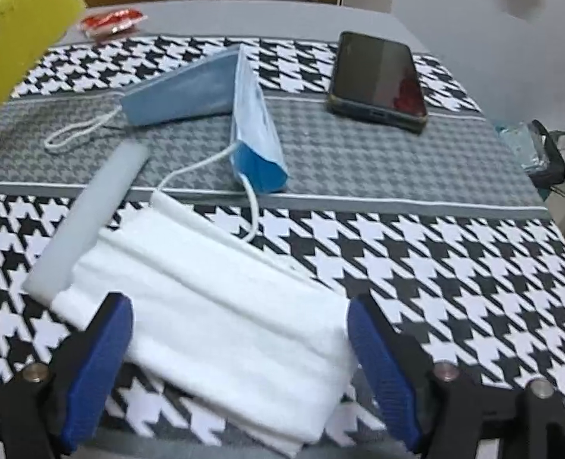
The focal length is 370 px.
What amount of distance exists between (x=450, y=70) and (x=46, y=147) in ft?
4.811

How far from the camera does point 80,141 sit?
8.43 inches

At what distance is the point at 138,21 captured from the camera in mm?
338

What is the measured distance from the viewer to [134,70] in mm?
284

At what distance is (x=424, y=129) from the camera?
0.845ft

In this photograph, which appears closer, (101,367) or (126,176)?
(101,367)

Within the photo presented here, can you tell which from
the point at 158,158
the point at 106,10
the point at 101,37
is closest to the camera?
the point at 158,158

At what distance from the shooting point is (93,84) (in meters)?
0.266

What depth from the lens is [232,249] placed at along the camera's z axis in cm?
15.9

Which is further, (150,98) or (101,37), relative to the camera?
(101,37)

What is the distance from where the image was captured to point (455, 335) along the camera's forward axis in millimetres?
151

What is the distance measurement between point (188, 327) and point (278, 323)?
0.035 meters

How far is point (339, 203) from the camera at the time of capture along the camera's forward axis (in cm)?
19.8

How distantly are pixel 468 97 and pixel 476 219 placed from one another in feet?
0.561

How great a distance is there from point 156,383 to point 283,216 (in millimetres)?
103

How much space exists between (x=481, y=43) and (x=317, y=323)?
1.493 m

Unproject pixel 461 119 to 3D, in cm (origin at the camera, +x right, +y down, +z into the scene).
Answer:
(15.6, -9.0, 27.7)

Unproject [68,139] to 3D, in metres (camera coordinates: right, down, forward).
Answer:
(-0.142, -0.059, 0.208)

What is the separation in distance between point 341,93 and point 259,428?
0.227 metres

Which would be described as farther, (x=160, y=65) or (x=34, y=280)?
(x=160, y=65)

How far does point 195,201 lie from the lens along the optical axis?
0.622 ft

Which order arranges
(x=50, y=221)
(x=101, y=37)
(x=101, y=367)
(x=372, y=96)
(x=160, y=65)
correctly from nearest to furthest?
(x=101, y=367) < (x=50, y=221) < (x=372, y=96) < (x=160, y=65) < (x=101, y=37)

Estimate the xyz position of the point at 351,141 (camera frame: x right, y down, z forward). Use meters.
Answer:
(0.047, -0.058, 0.236)
